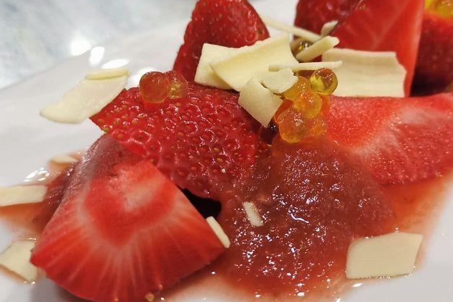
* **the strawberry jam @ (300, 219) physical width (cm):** 3.2
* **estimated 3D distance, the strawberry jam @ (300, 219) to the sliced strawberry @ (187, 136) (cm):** 2.6
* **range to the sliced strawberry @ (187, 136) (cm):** 14.6
